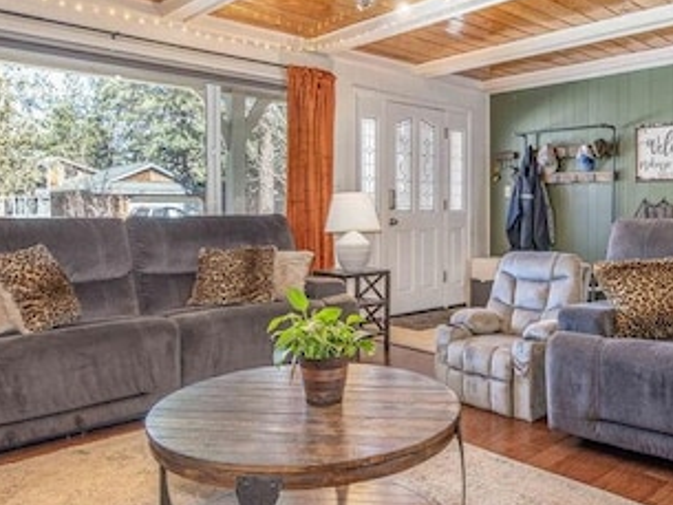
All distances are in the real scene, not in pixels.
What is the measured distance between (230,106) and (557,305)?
2.90 m

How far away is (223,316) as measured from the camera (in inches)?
140

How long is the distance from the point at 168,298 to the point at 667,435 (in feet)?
9.03

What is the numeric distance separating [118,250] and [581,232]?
162 inches

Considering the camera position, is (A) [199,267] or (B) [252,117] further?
(B) [252,117]

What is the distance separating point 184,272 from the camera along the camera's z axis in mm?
3988

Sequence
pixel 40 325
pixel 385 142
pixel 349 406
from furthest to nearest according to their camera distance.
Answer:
pixel 385 142
pixel 40 325
pixel 349 406

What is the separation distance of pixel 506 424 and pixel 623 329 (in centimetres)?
77

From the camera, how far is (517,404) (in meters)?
3.14

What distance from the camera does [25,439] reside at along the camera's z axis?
9.76 feet

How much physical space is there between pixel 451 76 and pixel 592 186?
177 cm

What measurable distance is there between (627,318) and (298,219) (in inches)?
114

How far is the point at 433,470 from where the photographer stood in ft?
8.45

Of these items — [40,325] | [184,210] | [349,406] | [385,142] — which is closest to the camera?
[349,406]

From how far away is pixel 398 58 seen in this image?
5665mm

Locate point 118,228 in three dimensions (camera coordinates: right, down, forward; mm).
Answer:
(-1245, -149, 3865)

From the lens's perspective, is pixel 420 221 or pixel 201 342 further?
pixel 420 221

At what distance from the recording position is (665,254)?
3008 mm

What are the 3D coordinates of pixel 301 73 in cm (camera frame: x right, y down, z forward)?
(-26, -142, 504)

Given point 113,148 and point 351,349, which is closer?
point 351,349

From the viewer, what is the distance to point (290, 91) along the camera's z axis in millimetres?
5036

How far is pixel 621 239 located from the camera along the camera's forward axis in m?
3.19

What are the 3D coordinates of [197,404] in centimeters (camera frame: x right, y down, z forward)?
(-41, 45, 200)
